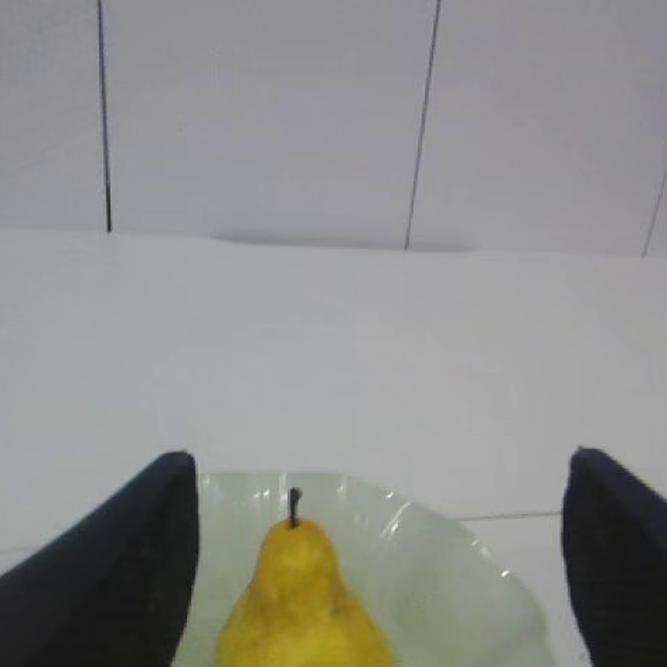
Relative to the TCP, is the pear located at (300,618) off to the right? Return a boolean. False
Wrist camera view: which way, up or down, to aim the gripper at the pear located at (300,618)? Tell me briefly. Move down in the image.
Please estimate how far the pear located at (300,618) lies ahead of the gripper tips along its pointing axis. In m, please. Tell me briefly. 0.106 metres forward.
